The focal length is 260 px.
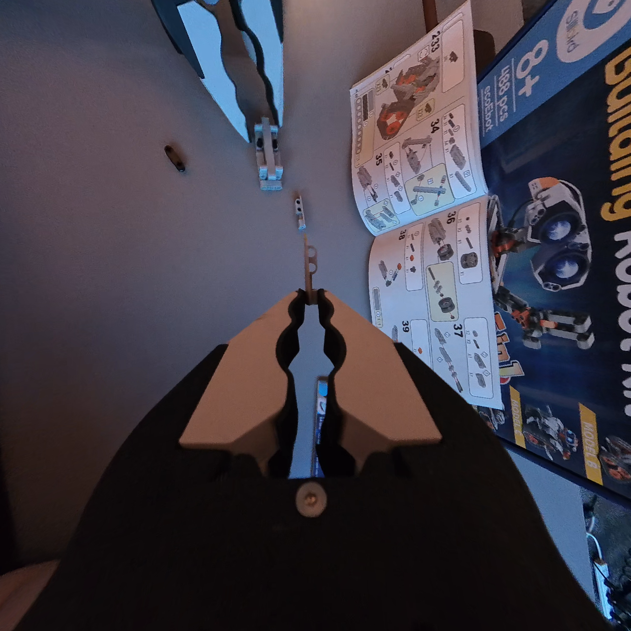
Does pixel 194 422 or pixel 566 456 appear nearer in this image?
pixel 194 422

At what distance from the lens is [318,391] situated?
0.298 meters

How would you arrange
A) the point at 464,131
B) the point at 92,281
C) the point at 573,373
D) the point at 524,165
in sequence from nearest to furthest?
the point at 573,373 < the point at 524,165 < the point at 464,131 < the point at 92,281

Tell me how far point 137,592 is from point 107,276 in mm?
280

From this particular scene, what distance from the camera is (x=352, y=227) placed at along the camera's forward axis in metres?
0.317

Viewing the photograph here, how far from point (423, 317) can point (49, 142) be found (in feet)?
1.259

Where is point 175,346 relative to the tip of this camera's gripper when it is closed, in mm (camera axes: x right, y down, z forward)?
(-138, 44, 110)

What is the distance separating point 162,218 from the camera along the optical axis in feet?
0.861

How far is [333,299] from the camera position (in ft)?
0.402

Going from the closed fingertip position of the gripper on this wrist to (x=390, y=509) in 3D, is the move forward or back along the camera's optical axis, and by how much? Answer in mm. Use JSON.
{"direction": "back", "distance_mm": 104}

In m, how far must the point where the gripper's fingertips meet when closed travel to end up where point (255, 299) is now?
0.147

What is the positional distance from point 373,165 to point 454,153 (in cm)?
8.6

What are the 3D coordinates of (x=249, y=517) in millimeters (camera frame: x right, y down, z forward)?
(-12, 36, 48)

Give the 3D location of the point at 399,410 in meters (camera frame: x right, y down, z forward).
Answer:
(0.023, 0.026, 0.071)

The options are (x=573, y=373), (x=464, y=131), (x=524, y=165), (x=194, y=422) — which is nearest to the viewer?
(x=194, y=422)

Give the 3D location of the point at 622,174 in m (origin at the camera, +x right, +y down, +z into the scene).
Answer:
(0.168, -0.077, 0.145)

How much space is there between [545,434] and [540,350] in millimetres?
61

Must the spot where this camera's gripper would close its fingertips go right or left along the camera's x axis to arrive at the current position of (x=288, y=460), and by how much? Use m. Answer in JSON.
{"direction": "left", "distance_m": 0.028}

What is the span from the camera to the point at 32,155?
23.5 cm

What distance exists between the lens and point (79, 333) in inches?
9.54

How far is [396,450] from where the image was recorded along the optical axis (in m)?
0.063

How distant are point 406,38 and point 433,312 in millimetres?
361

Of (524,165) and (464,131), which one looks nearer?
(524,165)

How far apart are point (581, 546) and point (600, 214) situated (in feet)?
1.773

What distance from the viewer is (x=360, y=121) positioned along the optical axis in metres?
0.310

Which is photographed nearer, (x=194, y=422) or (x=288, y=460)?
(x=194, y=422)

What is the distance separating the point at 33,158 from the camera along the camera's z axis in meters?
0.235
